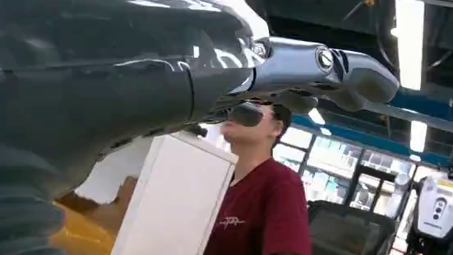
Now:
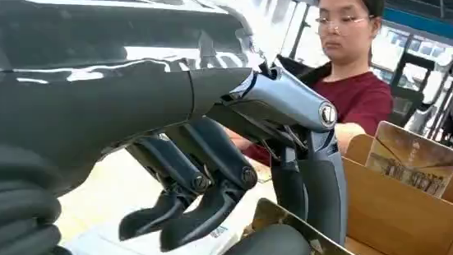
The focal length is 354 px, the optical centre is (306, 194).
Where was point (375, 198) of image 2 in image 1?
out of view
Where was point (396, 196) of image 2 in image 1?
out of view
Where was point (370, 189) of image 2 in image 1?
out of view
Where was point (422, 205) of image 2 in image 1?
out of view
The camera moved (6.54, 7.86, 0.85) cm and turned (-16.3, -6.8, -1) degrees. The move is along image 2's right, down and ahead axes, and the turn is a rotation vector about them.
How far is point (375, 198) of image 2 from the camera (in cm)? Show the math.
Match in image 1: out of view, so can't triangulate
Depth ~ 23.1 cm
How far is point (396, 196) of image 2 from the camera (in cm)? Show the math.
Match in image 1: out of view, so can't triangulate
Depth ~ 22.5 cm
